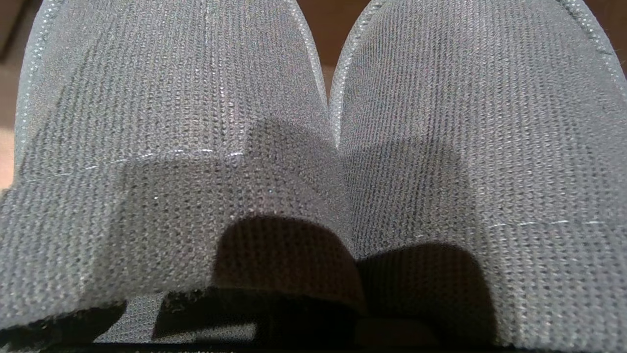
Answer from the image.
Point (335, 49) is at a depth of 26.1in.
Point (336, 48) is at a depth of 26.1in.
